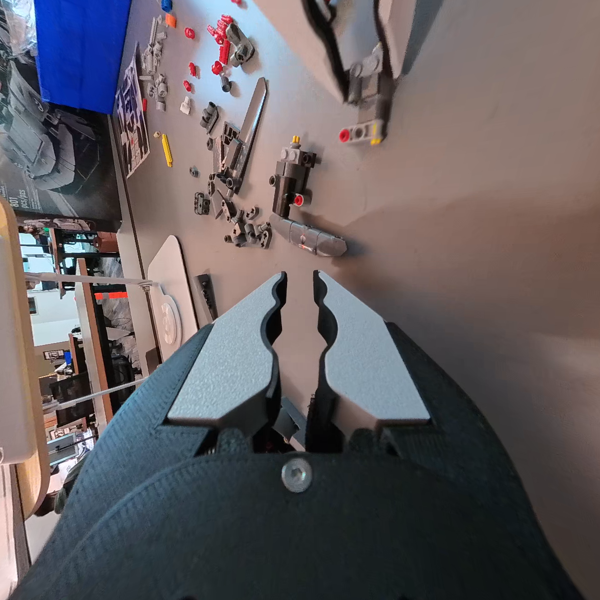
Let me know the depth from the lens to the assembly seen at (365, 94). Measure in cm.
11.8

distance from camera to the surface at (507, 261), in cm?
10.0

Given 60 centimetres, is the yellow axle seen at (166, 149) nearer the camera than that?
yes

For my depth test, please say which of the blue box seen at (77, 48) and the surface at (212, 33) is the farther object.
blue box seen at (77, 48)

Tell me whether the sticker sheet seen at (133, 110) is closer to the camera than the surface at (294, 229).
no

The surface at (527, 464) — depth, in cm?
10.2

